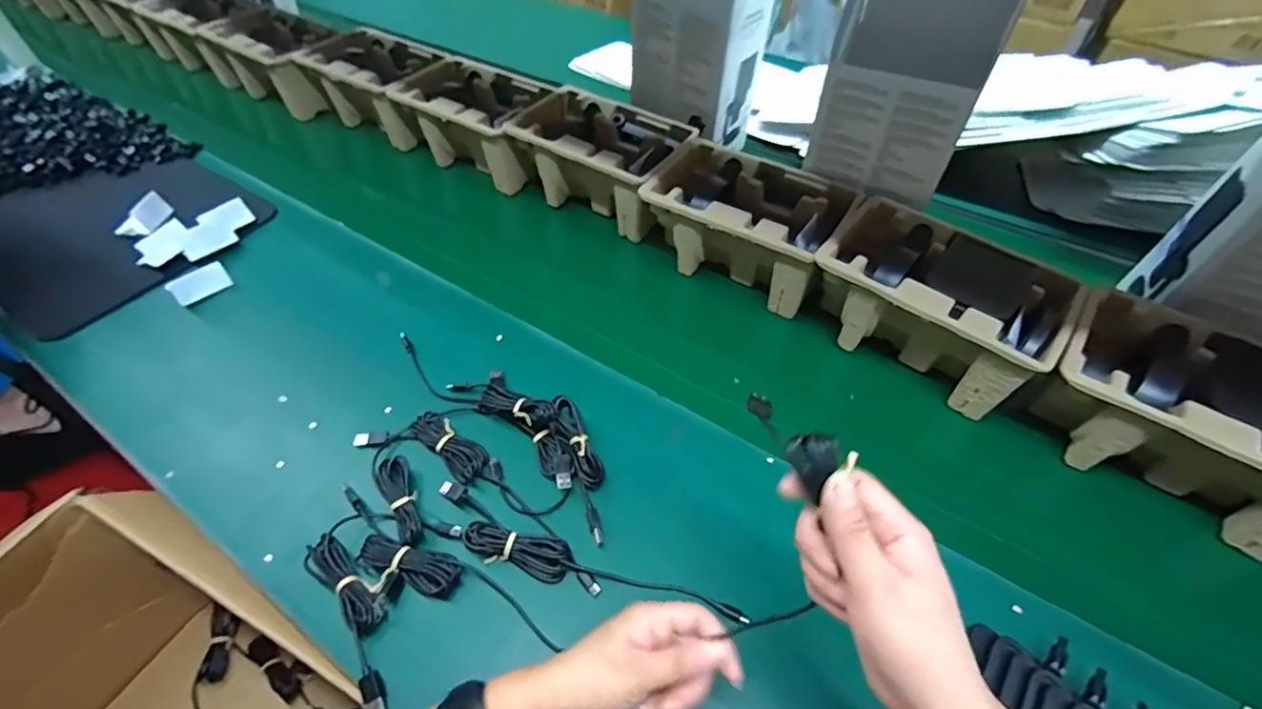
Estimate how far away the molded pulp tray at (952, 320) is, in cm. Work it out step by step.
Endpoints: (819, 248), (1054, 365)
Real size ≈ 27.7 cm
Size in pixels = √((1054 − 819)² + (365 − 248)²) = 263 px
Focal length ≈ 540 px
Depth = focal length × real size ÷ size in pixels = 540 × 27.7 ÷ 263 = 56.9 cm
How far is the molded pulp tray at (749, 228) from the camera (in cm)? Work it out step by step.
Endpoints: (638, 190), (815, 265)
Real size ≈ 23.6 cm
Size in pixels = √((815 − 638)² + (265 − 190)²) = 192 px
Depth = focal length × real size ÷ size in pixels = 540 × 23.6 ÷ 192 = 66.4 cm
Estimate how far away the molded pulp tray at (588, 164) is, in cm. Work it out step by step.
Endpoints: (504, 125), (697, 136)
Real size ≈ 27.1 cm
Size in pixels = √((697 − 504)² + (136 − 125)²) = 193 px
Depth = focal length × real size ÷ size in pixels = 540 × 27.1 ÷ 193 = 75.8 cm
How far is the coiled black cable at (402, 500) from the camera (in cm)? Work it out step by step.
Endpoints: (389, 457), (411, 546)
Real size ≈ 8.2 cm
Size in pixels = √((411 − 389)² + (546 − 457)²) = 92 px
Depth = focal length × real size ÷ size in pixels = 540 × 8.2 ÷ 92 = 48.1 cm
